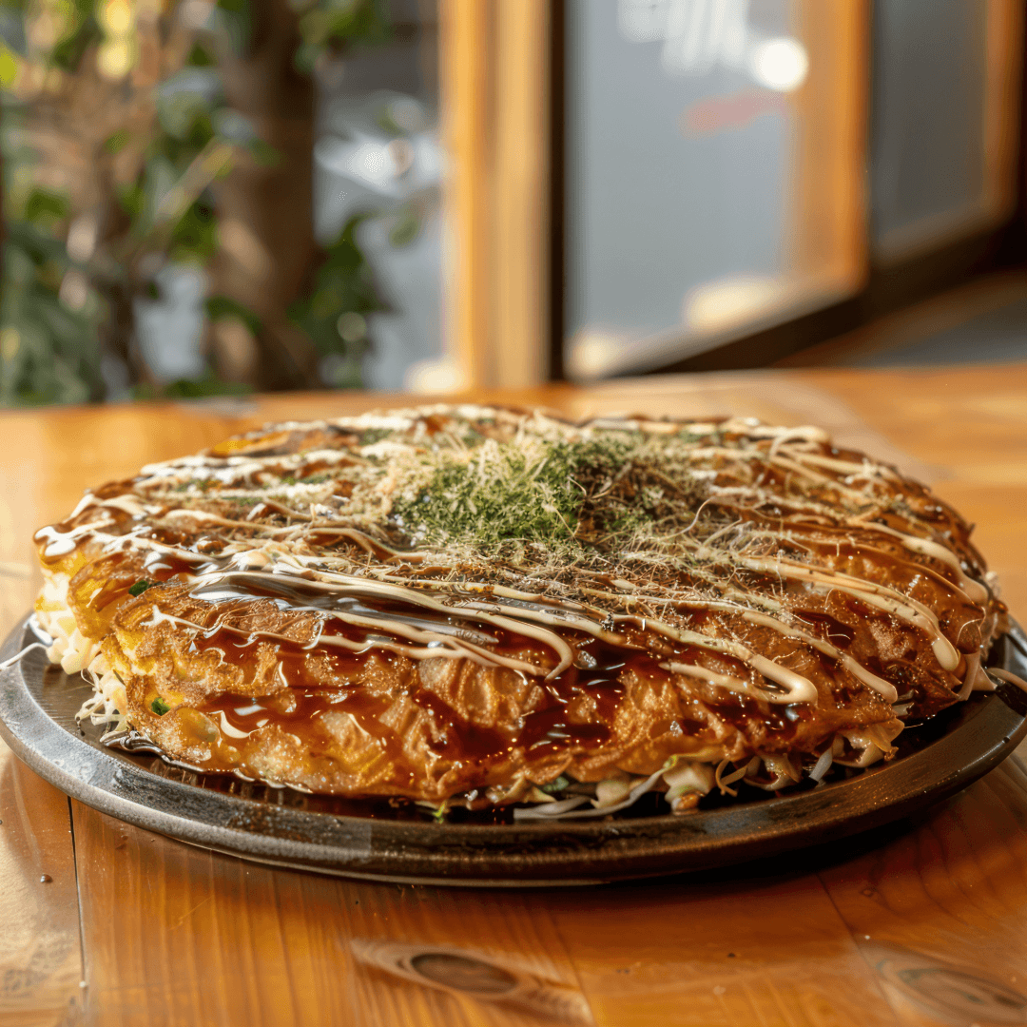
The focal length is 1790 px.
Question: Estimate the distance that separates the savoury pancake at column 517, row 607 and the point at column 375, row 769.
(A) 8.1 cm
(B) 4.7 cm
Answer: (B)

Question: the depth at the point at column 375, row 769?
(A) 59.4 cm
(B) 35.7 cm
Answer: (B)

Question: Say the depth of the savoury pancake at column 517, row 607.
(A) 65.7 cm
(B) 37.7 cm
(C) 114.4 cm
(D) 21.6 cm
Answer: (B)

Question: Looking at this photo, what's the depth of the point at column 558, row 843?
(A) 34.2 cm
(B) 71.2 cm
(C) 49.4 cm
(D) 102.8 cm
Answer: (A)

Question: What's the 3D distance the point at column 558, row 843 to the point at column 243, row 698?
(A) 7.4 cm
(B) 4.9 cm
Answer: (A)

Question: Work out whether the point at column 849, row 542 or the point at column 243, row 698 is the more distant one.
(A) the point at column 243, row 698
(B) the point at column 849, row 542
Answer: (B)

